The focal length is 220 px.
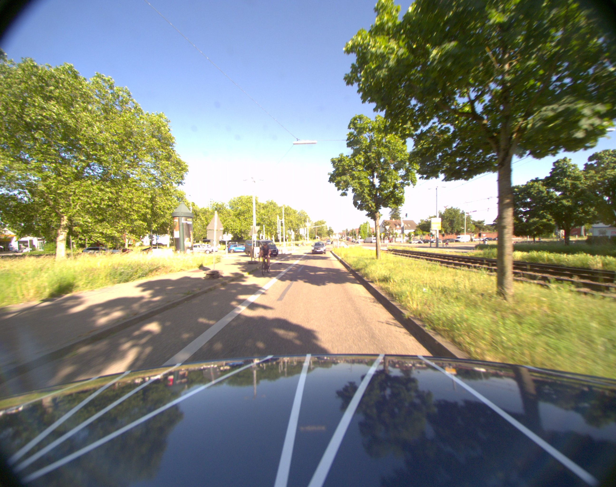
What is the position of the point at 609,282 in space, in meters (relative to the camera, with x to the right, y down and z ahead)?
(10.25, 1.24, 7.39)

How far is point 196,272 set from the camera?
39.3 ft

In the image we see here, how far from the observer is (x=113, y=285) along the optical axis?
8034 millimetres

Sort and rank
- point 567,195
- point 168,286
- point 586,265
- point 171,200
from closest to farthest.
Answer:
point 168,286, point 586,265, point 171,200, point 567,195

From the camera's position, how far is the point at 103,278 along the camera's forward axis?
7910 millimetres

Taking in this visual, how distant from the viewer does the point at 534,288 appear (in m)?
6.80

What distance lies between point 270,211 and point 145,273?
70.1 m

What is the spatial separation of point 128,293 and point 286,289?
5194 millimetres

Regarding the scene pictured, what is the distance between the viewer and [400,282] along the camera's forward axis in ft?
24.4

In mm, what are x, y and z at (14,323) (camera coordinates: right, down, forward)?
(-6212, 1625, 4566)

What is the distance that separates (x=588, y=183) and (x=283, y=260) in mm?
38136

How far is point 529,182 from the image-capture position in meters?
32.2

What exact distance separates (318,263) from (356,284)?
844 cm

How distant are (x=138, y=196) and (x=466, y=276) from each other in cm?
2573

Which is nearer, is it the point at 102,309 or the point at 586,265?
the point at 102,309

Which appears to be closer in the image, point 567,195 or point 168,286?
point 168,286

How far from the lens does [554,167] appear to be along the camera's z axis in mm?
28932

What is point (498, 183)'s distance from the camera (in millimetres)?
4046

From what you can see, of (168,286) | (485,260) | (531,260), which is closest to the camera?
(168,286)

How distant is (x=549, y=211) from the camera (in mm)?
27725

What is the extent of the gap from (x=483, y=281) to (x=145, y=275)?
1283 cm

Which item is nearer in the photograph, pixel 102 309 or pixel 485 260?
pixel 102 309

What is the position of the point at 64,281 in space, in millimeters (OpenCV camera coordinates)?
(-8144, 1170, 7202)
